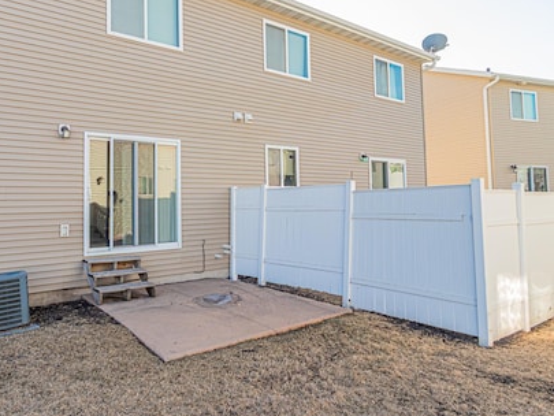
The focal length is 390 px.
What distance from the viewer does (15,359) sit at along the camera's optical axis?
3.58 meters

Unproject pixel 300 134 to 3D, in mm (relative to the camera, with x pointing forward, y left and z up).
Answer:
(9071, -476, 1682)

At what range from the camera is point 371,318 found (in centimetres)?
542

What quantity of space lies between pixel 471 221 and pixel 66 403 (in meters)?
4.29

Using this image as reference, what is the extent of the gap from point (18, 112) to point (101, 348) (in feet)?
11.5

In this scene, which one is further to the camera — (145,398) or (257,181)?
(257,181)

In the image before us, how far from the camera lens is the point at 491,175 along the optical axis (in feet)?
50.3

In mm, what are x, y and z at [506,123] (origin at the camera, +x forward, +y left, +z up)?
(15816, -8246, 3153)

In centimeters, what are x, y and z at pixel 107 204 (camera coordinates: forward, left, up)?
(600, 274, 5)

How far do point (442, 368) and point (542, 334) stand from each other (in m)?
1.99

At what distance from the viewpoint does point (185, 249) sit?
7.02 metres

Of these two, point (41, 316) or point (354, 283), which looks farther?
point (354, 283)

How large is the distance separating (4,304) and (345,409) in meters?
4.00

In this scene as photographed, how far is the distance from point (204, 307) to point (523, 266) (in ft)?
12.9

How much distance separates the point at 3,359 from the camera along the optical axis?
11.7ft

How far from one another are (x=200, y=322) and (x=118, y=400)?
188 centimetres

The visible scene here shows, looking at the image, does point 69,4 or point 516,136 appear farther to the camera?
point 516,136

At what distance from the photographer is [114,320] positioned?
15.8 feet

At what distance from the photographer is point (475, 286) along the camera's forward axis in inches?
185

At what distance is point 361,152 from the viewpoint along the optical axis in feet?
34.8

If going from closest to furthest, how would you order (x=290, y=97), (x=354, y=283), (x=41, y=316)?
(x=41, y=316), (x=354, y=283), (x=290, y=97)

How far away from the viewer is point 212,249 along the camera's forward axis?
7459mm

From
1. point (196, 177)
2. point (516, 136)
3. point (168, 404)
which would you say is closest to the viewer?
point (168, 404)
